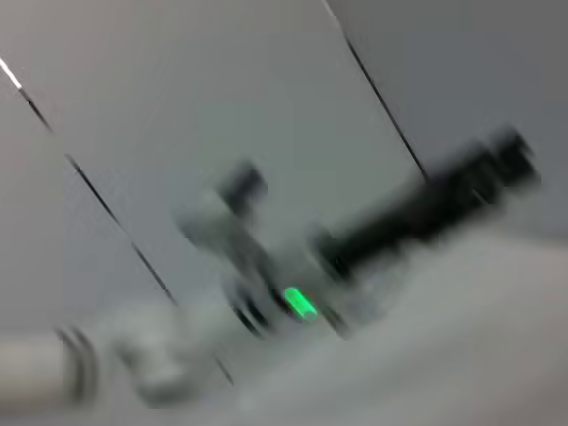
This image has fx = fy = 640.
1. Say how far the surface at (251, 64) is from the surface at (6, 139).
13in
2. Estimate the real-world distance between the surface at (207, 50) and the surface at (256, 64).
It's about 3in.
3. Can you estimate how far the surface at (410, 47) is from the surface at (268, 67)?
I'd say 8in.
4. From the camera, how far is the surface at (410, 47)?
31in, roughly.
